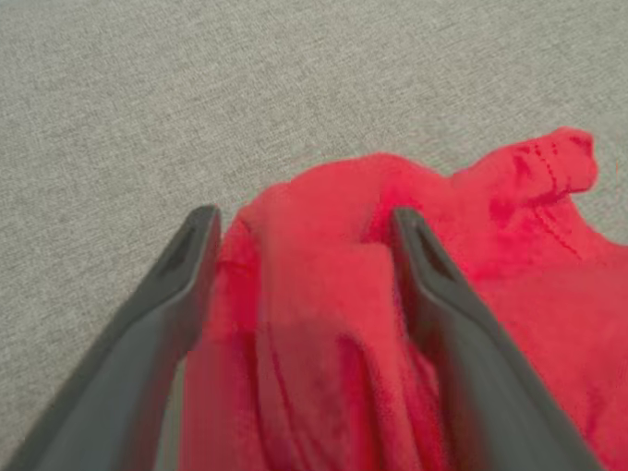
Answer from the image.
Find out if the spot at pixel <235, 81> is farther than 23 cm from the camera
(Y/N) N
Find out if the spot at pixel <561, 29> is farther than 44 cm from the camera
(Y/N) N
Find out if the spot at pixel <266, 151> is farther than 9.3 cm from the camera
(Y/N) Y
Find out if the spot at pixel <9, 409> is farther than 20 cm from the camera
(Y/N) N
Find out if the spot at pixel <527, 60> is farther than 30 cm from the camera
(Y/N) N
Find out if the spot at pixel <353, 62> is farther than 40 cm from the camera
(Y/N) N
